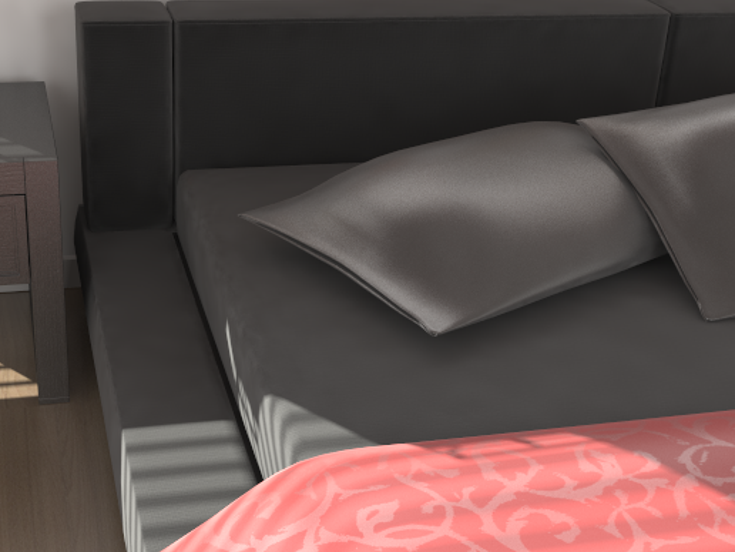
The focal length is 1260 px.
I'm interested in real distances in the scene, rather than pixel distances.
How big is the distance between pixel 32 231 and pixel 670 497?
3.48 feet

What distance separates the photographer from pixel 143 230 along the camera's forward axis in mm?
2248

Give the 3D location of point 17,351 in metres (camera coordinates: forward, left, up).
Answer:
(2.20, 0.62, -0.13)

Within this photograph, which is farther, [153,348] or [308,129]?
[308,129]

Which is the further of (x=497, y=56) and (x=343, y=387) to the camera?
(x=497, y=56)

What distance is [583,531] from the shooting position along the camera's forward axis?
4.18 feet

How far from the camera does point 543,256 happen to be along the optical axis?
1.77 m

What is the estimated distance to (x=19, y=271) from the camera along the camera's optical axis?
6.39 feet

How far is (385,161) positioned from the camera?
6.18ft

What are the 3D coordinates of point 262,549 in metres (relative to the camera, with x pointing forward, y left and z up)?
(1.28, 0.11, -0.28)

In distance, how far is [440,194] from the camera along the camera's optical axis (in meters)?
1.79

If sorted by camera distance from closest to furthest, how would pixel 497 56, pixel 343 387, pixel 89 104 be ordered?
pixel 343 387
pixel 89 104
pixel 497 56

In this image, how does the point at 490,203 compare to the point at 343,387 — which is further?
the point at 490,203

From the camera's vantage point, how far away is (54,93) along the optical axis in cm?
229

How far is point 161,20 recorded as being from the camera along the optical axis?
6.88ft

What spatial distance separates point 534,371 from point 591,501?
0.33 m

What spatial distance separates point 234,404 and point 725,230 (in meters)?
0.75

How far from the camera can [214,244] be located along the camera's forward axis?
192 centimetres

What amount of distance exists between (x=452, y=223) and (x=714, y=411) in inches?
17.2

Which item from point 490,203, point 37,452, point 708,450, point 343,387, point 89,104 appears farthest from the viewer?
point 89,104

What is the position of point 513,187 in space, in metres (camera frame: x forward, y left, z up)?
(1.84, -0.21, 0.13)

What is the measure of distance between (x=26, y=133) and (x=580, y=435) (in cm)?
103

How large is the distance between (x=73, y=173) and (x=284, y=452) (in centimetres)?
109
